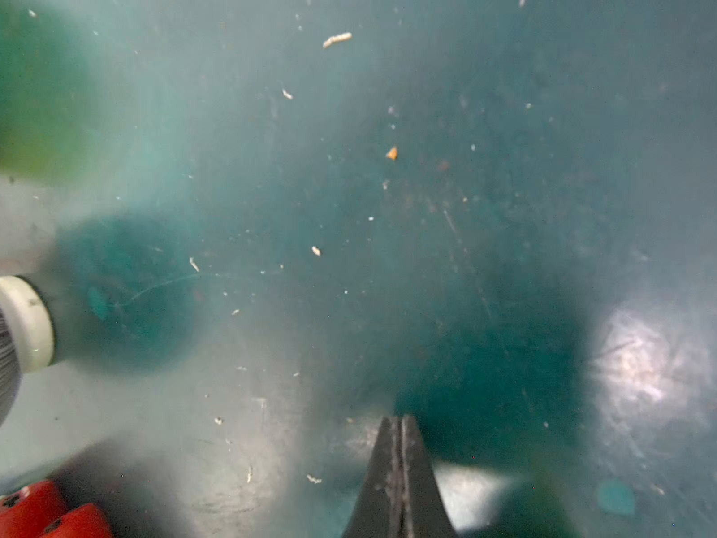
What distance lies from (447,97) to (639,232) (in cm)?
5.6

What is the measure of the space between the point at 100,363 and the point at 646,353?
22.8cm

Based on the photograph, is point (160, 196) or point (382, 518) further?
point (160, 196)

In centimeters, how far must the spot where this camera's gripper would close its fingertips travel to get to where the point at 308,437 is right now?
4.0

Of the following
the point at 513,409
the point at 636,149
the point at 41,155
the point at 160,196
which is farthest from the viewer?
the point at 41,155

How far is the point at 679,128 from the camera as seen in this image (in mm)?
56

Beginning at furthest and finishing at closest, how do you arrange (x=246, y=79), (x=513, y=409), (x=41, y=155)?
(x=41, y=155)
(x=246, y=79)
(x=513, y=409)

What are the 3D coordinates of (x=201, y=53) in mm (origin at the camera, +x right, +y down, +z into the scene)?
(-53, -70, 110)

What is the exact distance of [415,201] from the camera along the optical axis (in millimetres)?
85

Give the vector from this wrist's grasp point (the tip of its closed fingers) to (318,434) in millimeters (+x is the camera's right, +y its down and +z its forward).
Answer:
(-27, 9, 21)

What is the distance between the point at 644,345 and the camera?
0.066m

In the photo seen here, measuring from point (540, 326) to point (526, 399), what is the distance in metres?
0.020

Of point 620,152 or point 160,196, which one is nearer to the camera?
point 620,152

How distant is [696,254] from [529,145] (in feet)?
0.142

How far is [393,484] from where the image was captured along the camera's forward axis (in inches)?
2.70

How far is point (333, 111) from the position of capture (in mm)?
92

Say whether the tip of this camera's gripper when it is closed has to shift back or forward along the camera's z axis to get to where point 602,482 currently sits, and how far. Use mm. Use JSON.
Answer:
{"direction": "back", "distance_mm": 20}

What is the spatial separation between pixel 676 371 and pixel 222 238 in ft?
0.467

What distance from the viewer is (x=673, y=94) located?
0.056 metres

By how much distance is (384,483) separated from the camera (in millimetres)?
69

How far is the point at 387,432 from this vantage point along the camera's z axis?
0.279 feet

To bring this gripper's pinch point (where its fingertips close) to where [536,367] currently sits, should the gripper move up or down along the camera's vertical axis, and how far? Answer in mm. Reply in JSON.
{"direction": "up", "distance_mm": 23}

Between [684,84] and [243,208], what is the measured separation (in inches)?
4.92

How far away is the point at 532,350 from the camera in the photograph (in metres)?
0.078

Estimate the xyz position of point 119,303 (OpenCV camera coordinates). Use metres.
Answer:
(-0.109, 0.015, 0.156)

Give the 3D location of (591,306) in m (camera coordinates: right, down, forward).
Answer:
(0.059, 0.009, 0.070)

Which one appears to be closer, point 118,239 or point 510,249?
point 510,249
